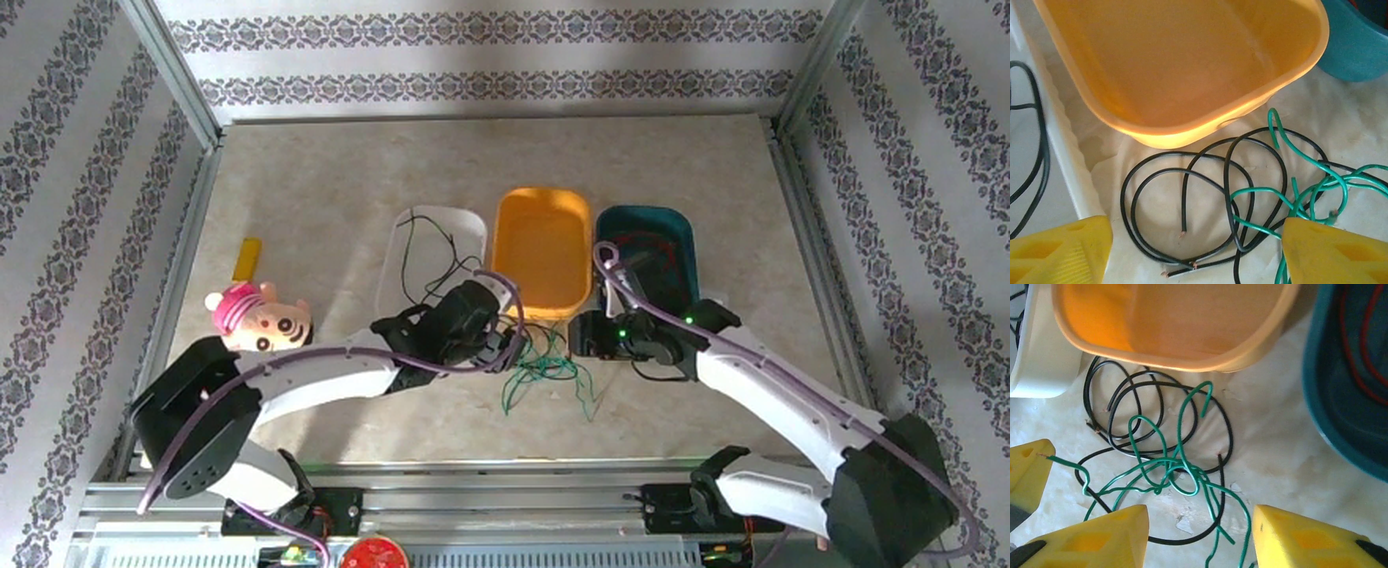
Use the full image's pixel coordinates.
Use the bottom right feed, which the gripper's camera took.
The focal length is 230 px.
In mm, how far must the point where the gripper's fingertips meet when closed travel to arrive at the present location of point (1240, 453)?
93

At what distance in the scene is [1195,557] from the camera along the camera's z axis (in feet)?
0.637

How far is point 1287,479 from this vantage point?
16.7 cm

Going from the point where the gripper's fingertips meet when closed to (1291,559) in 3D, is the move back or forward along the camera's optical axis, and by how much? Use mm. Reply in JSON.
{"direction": "back", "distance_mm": 35}

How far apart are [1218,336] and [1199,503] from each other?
13.4 centimetres

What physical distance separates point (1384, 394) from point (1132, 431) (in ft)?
0.626

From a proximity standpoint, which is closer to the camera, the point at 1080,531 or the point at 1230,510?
the point at 1080,531

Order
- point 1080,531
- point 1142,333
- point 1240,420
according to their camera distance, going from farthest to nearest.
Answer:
point 1142,333, point 1240,420, point 1080,531

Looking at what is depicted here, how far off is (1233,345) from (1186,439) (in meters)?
0.083

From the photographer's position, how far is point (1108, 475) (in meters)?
0.228

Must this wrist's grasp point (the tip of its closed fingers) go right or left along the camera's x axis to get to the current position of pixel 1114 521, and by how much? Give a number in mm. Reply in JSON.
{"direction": "left", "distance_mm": 28}

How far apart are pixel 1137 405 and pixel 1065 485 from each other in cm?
12.7

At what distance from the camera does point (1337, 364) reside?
150 mm

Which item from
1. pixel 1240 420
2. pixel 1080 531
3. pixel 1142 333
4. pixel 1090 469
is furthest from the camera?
pixel 1090 469

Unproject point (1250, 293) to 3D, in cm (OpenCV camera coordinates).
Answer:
(3.8, -10.0, 17.1)

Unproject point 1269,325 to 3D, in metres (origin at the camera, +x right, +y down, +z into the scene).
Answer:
(0.033, -0.047, 0.107)

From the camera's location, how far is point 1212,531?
188 mm

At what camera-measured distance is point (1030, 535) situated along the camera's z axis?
27.4cm

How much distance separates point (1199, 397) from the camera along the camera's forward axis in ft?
0.627

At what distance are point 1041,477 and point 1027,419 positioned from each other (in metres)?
0.187

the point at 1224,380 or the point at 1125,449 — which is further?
the point at 1125,449

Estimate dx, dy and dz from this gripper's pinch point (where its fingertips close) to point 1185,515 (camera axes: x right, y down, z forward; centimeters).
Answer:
(-1.2, 3.8, 10.4)

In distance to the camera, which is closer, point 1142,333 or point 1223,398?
point 1223,398

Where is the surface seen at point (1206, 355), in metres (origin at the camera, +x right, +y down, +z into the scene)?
(0.006, -0.058, 0.184)

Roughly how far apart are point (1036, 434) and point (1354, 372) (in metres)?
0.315

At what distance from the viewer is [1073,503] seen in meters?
0.246

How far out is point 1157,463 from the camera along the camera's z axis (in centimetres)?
20.5
